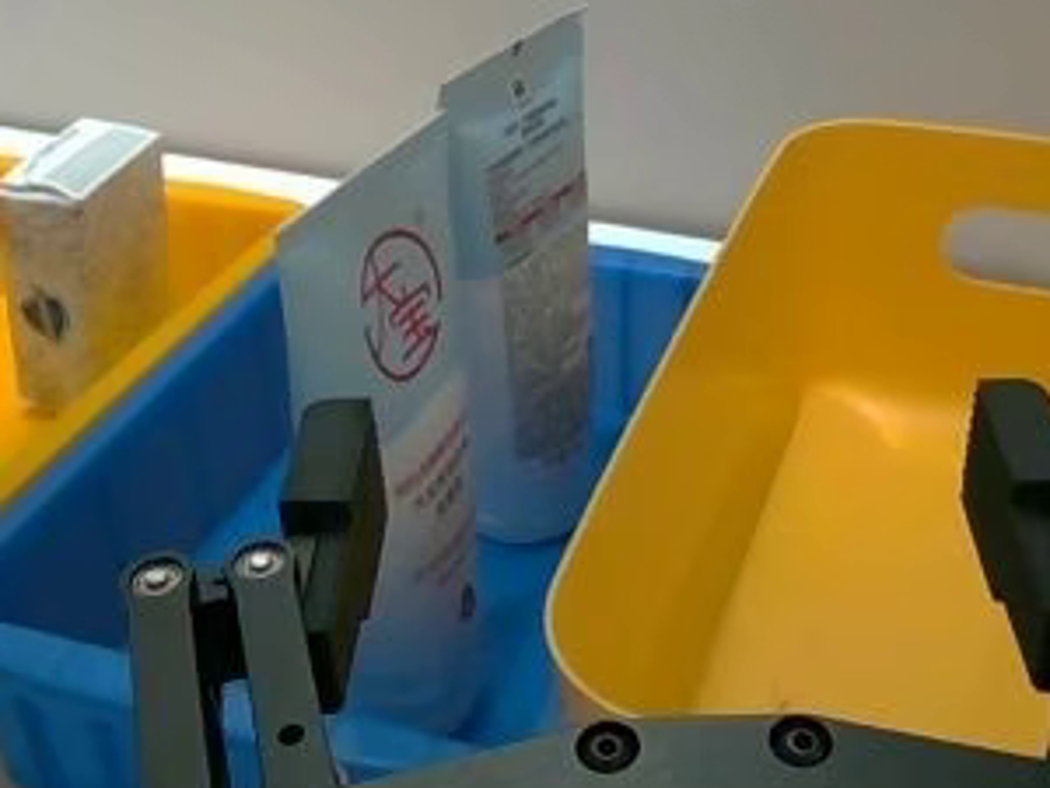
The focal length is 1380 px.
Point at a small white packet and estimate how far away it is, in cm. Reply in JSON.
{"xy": [82, 201], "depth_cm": 44.3}
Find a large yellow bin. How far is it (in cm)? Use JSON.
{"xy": [768, 558], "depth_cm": 43.9}
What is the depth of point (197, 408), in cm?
43.7
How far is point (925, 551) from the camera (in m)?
0.443
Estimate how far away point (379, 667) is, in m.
0.350
